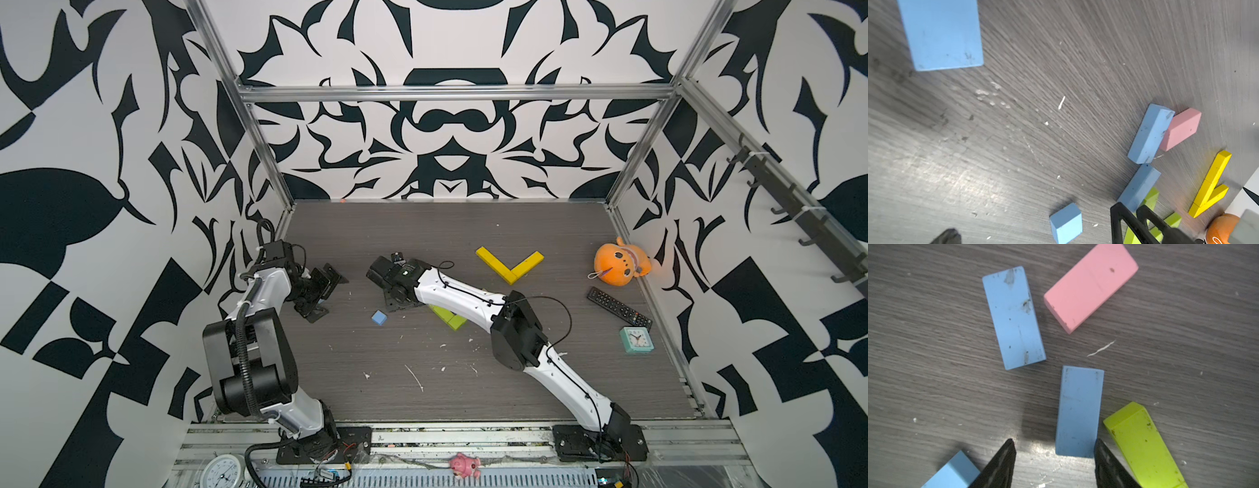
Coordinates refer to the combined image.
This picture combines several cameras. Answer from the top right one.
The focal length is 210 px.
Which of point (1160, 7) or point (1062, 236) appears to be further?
point (1062, 236)

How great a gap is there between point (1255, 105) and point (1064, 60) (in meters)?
0.480

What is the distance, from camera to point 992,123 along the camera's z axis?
132 millimetres

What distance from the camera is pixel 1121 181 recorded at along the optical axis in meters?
0.253

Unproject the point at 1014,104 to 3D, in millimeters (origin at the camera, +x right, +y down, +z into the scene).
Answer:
(-32, -11, 136)

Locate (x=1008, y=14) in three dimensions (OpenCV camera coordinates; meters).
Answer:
(-0.029, -0.054, 0.113)

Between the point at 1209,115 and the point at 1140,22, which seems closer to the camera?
the point at 1140,22

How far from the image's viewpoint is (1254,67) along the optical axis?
1.120 feet

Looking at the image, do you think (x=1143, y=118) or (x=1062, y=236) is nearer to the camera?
(x=1062, y=236)

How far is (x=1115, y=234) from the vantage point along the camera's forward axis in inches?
8.41

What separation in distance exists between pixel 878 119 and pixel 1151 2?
0.190 m

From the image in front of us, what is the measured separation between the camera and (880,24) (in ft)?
0.285

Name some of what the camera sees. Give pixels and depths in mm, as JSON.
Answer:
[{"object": "long light blue brick", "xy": [936, 3], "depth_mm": 82}]

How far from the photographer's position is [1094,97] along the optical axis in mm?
173

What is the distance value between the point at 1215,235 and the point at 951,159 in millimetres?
789

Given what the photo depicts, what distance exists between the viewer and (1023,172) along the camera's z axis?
164 millimetres

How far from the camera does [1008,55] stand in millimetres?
121

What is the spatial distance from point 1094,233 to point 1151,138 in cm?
13.7
